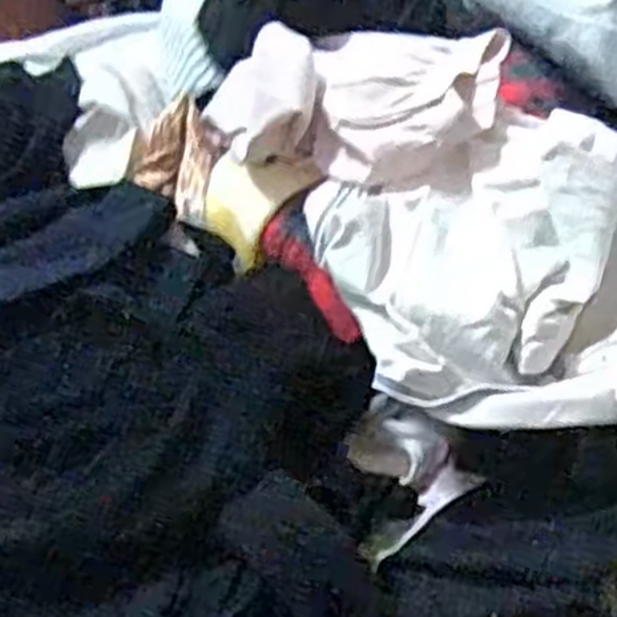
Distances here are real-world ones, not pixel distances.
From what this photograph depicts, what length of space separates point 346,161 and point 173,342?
0.645 ft

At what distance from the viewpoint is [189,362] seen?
0.716 meters

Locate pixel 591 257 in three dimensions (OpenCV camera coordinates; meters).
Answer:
(0.200, -0.036, 0.666)

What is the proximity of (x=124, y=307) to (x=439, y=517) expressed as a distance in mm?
289

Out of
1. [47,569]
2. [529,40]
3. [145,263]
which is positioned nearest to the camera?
[47,569]

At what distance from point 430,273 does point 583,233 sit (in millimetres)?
111

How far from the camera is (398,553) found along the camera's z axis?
0.699 m

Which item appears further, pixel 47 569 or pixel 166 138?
pixel 166 138

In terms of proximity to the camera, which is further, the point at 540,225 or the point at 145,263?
the point at 145,263

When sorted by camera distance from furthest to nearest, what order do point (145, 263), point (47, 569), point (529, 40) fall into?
point (529, 40)
point (145, 263)
point (47, 569)

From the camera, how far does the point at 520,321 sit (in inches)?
26.35

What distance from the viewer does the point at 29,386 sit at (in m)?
0.692

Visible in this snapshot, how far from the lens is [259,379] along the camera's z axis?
2.318 feet

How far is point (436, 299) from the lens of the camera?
2.198 ft

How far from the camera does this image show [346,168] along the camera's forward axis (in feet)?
2.522

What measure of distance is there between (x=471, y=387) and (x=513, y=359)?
39 millimetres

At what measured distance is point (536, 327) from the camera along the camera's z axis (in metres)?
0.670

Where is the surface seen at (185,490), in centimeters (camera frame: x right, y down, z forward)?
(-8.3, 12.4, 65.9)

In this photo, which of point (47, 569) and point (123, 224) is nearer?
point (47, 569)

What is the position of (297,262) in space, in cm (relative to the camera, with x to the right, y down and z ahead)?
(-0.8, -3.7, 79.4)

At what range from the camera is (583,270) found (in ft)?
2.196

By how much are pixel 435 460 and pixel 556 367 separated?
0.137 m

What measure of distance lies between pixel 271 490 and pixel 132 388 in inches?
4.84
